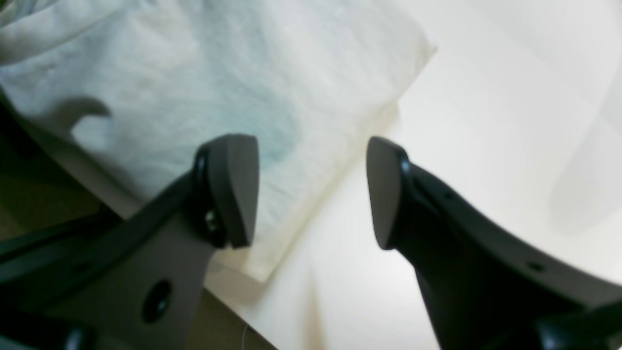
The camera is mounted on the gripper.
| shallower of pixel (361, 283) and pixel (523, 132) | Pixel (361, 283) |
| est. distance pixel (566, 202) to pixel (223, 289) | 35.3 centimeters |
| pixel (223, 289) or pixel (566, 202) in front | Pixel (223, 289) |
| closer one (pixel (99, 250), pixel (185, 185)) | Pixel (99, 250) |
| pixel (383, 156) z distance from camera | 9.4 centimeters |
